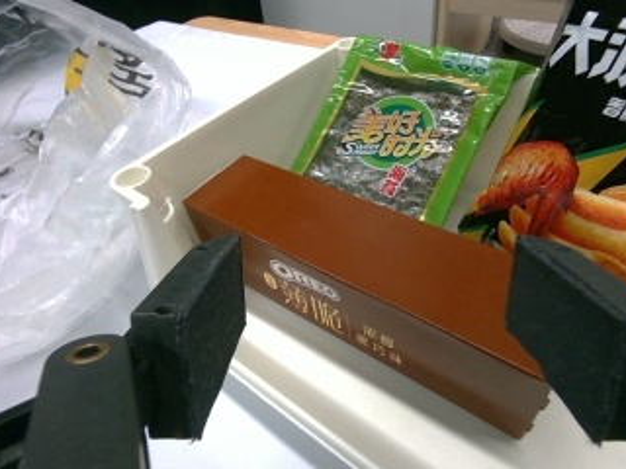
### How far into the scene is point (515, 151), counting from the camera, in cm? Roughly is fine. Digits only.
19

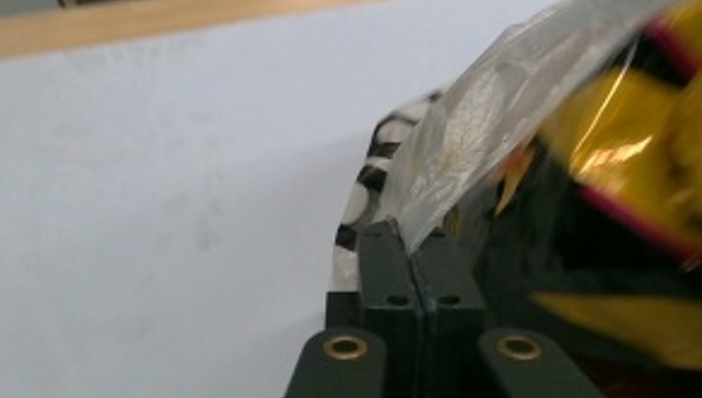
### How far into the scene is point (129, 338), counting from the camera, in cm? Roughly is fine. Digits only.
22

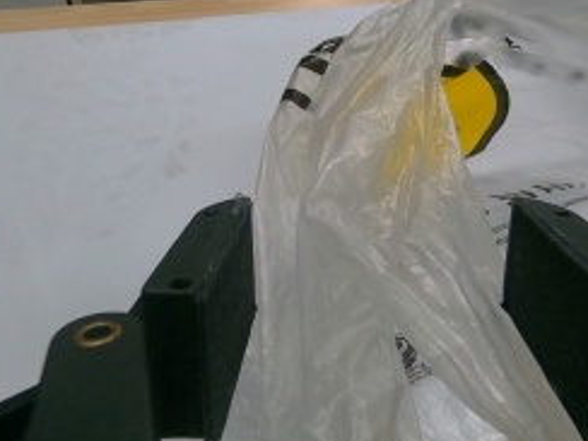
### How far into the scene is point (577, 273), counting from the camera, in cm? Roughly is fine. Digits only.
8

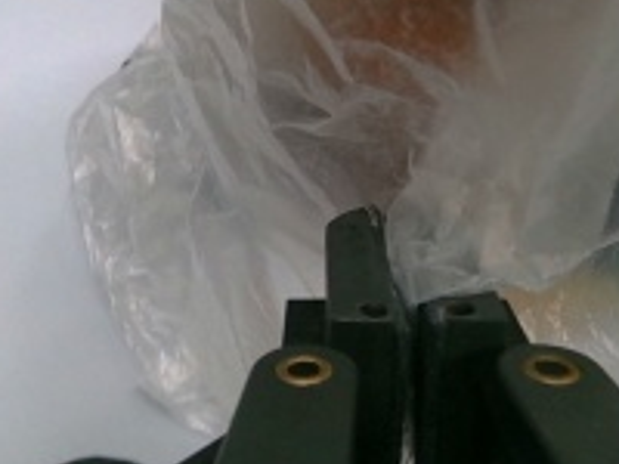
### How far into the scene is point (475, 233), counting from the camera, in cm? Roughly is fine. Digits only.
10

